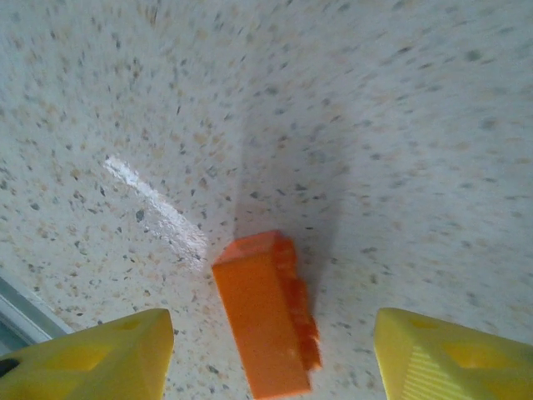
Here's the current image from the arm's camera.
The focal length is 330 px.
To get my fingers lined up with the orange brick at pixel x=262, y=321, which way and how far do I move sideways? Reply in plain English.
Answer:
Roughly 0.1 inches left for the orange brick at pixel x=262, y=321.
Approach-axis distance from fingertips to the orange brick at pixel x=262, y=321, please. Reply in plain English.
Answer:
Close to 0.2 inches.
